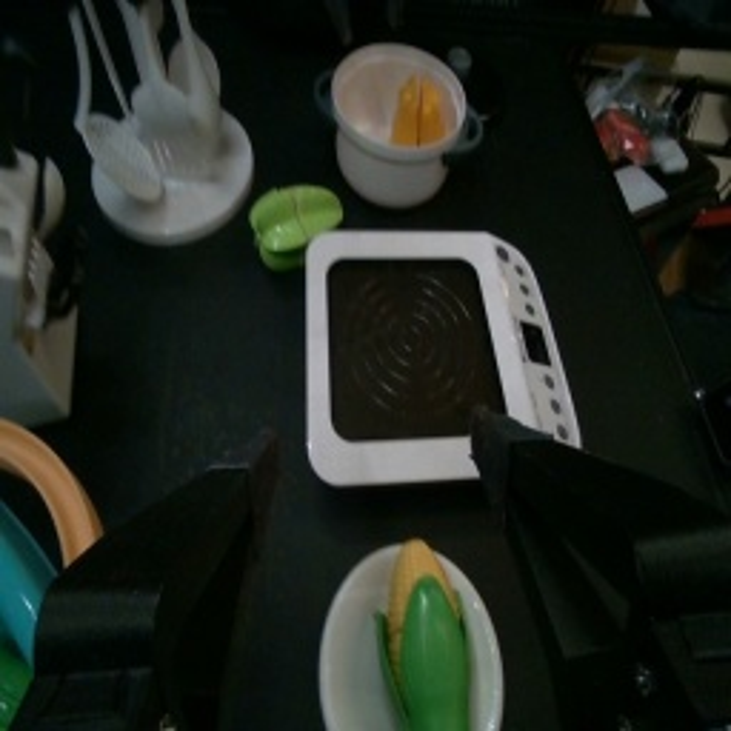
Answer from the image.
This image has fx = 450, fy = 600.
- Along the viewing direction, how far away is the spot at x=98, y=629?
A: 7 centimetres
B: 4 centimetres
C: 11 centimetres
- A
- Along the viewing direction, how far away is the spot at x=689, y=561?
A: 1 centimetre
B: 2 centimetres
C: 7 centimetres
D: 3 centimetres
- C
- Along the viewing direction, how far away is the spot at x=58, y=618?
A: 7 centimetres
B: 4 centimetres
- A
